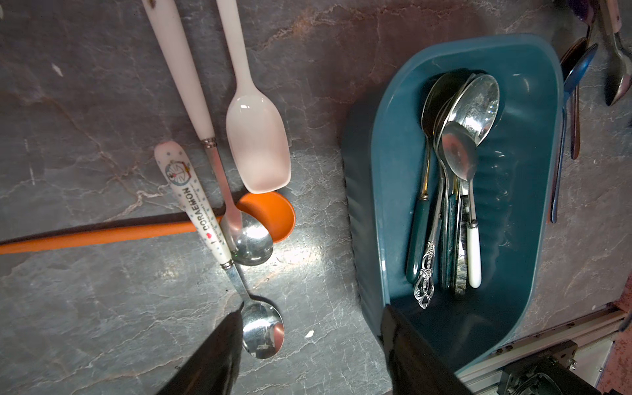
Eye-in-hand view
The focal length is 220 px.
For this image, determine the depth of the pink spoon at pixel (255,144). [millimeters] Return JSON.

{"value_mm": 147}

which of the Doraemon-handled spoon at pixel (198,204) and the orange spoon at pixel (267,211) does the camera see from farther away
Return JSON.

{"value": "orange spoon"}

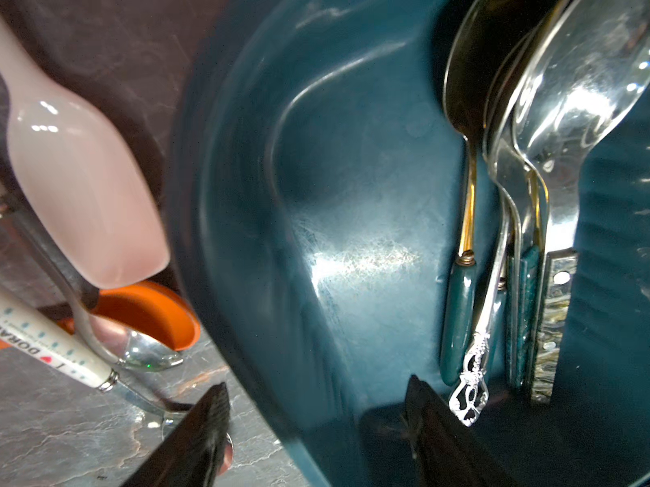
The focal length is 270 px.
For this image, determine the depth of the pale pink spoon at pixel (79,169). [millimeters] Return JSON.

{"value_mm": 87}

which of the printed handle at pixel (16,333) and the metal spoon at pixel (148,358) does the camera see from farther away
Return JSON.

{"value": "metal spoon"}

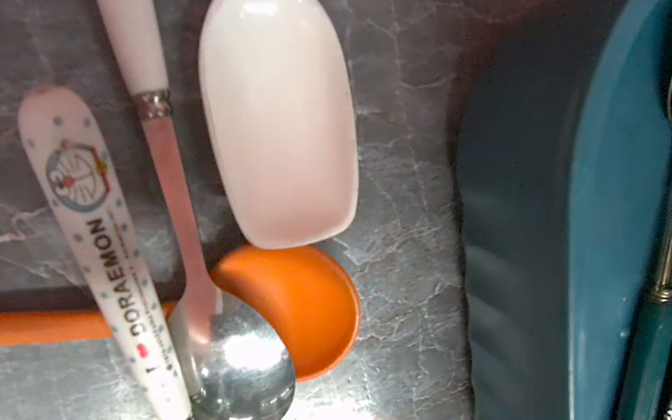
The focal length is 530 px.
For this image, determine the depth of the spot at pixel (666,351). [millimeters] Return JSON.

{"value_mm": 201}

which of the spot at pixel (75,144) and the spot at pixel (273,37) does the camera see from farther away
Return JSON.

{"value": "spot at pixel (273,37)"}

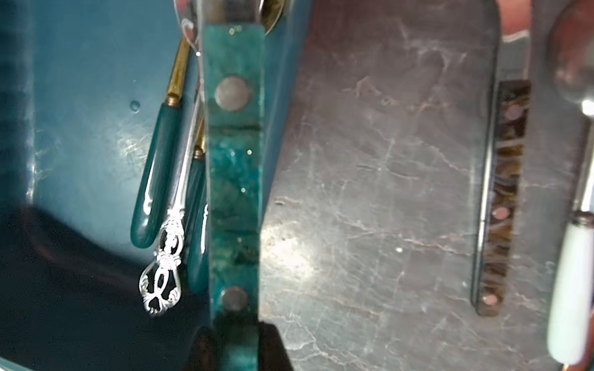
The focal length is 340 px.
For this image, determine the depth of the spot at pixel (301,365). [millimeters] Return JSON.

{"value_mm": 233}

which of the spot at pixel (543,306) and the spot at pixel (478,139) does the camera see from farther away
Return JSON.

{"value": "spot at pixel (543,306)"}

